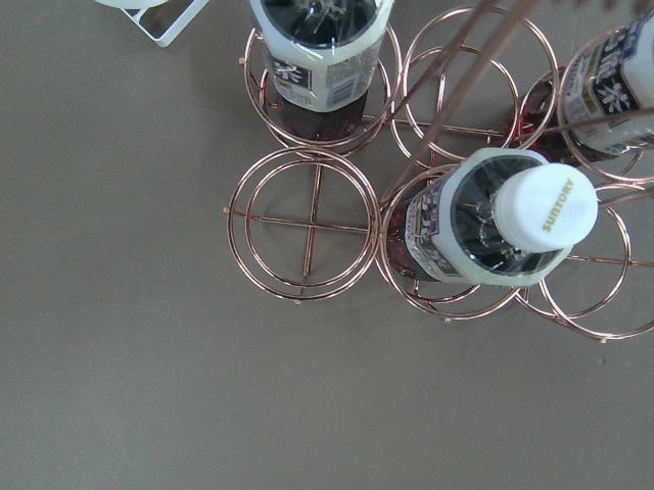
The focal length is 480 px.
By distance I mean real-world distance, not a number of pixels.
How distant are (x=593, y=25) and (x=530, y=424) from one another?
320 millimetres

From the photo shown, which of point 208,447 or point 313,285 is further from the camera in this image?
point 208,447

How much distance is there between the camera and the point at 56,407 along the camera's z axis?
0.393 meters

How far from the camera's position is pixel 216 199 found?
0.382 meters

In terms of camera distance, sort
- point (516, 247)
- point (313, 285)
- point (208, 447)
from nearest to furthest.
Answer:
point (516, 247)
point (313, 285)
point (208, 447)

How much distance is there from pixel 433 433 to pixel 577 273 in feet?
0.568

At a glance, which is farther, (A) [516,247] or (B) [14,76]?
(B) [14,76]

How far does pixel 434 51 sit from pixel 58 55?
0.299m

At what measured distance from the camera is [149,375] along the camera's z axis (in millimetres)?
390

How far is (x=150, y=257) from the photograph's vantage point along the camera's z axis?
0.385 m

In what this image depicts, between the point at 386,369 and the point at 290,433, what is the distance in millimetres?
95

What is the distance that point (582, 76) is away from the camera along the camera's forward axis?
0.251 meters

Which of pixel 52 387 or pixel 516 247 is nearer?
pixel 516 247

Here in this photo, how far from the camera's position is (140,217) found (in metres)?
0.384

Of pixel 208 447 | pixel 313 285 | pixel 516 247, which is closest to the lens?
pixel 516 247

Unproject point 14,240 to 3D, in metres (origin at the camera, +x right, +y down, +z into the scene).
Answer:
(-0.256, -0.006, 0.387)

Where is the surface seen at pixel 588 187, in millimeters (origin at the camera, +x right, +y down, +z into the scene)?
(91, -21, 166)

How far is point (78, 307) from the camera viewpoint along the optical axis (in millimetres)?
389

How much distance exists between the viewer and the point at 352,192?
37.9 cm

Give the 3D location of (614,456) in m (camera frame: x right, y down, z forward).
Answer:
(0.233, 0.170, 0.384)

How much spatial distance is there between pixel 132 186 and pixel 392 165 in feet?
0.688

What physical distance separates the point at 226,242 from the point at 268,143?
8.6cm

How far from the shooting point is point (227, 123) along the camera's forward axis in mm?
379
